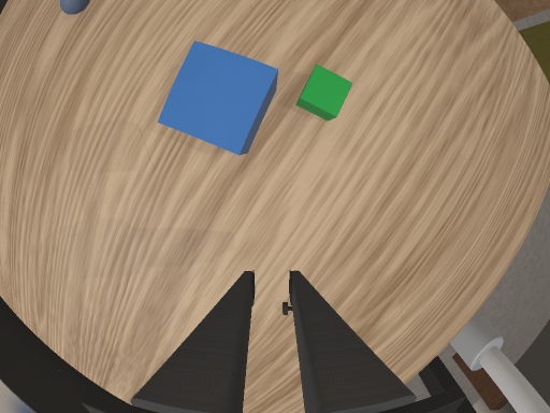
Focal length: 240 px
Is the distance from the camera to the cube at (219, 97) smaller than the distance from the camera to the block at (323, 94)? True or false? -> true
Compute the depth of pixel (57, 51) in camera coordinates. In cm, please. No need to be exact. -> 17
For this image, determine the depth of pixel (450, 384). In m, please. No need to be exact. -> 0.88
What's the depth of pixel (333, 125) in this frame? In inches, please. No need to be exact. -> 8
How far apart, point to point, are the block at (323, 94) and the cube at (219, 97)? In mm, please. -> 79
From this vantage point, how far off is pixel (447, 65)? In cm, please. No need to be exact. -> 19
